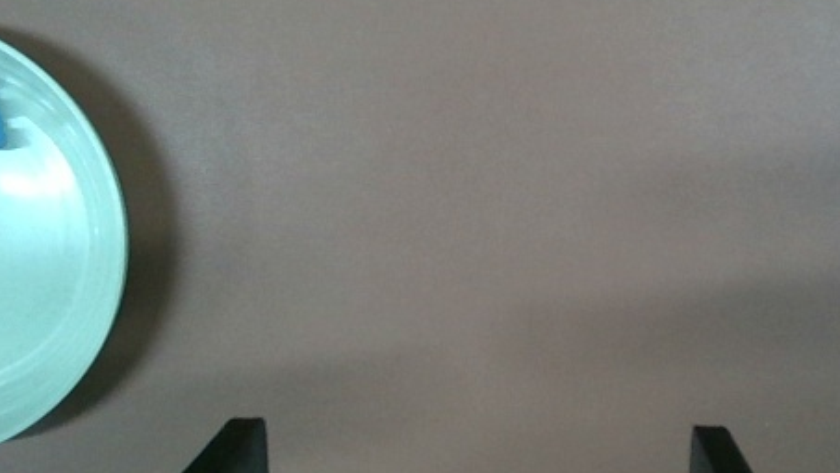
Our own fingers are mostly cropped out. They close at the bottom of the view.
How far laterally do the gripper fingers have to travel to be aligned with the round light blue plastic plate located at (23, 301)? I need it in cm. Round it. Format: JSON Count right as positive. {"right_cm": -22}
How far ahead, along the approach direction, is the round light blue plastic plate located at (23, 301) from the gripper fingers? I need it in cm. Round it. Format: JSON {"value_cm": 17}
